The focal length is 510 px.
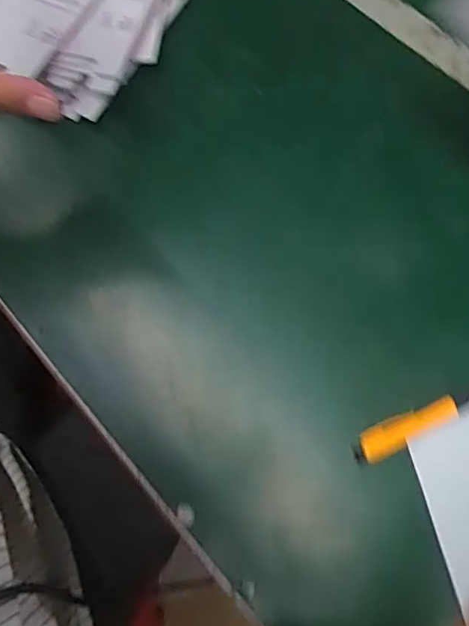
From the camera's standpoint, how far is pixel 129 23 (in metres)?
0.412

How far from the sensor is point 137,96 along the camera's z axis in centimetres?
41.5

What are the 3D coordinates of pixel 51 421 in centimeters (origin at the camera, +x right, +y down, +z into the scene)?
(-23.1, 13.6, 68.3)

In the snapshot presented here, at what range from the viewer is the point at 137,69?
0.412m

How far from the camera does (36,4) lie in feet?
1.343

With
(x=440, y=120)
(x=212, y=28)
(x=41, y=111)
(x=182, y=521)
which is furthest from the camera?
(x=212, y=28)

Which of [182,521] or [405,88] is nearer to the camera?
[182,521]

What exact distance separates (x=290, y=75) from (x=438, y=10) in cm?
14.4

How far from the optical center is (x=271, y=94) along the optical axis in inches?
16.31

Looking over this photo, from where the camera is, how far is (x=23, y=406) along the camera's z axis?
0.684 m

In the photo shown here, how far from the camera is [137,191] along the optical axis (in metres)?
0.417

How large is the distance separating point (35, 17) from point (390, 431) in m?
0.420

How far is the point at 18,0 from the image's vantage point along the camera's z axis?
40.8 cm

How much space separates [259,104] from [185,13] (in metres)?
0.114

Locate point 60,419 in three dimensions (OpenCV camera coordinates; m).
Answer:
(-0.220, 0.134, 0.682)

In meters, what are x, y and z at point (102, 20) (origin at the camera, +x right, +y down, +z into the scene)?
(-0.110, -0.242, 0.408)

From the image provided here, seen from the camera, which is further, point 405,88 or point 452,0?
point 405,88

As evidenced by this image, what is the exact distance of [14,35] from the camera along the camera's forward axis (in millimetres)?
396

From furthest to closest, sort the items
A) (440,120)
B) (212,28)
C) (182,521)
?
(212,28) → (440,120) → (182,521)

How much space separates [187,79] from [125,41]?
0.059 metres

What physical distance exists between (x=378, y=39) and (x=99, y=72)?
236 mm

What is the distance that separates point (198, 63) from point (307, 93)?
9.7 cm

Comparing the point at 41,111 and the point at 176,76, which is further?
the point at 176,76
